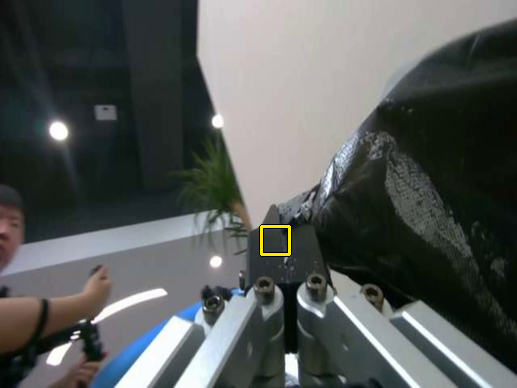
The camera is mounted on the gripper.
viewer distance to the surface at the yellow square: 5.0 inches
